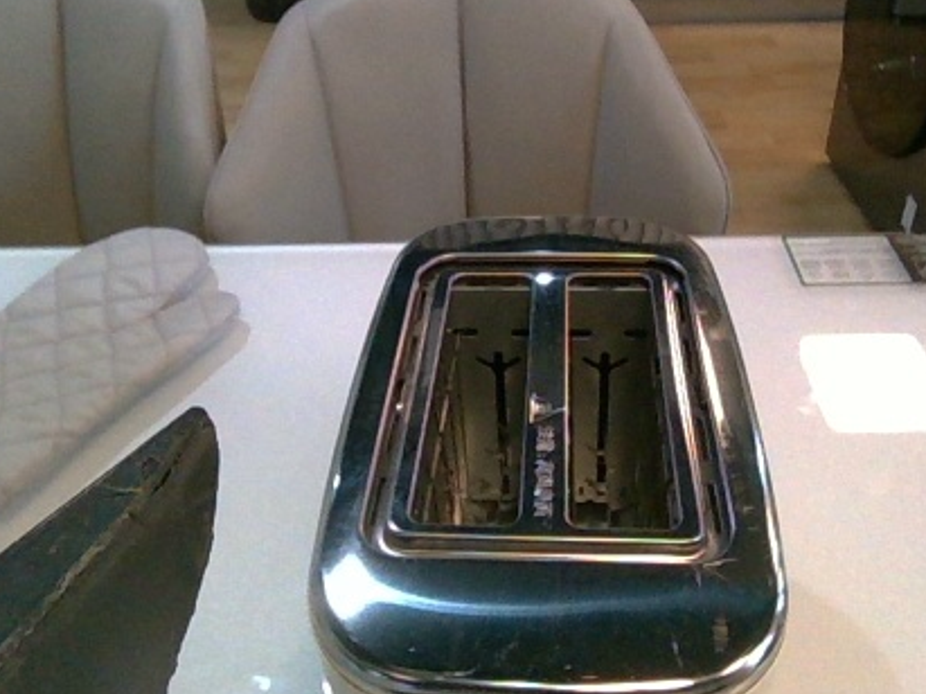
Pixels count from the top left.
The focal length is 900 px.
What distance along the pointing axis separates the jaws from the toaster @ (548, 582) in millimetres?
~106 mm
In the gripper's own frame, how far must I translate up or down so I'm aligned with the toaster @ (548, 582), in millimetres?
down by 153 mm
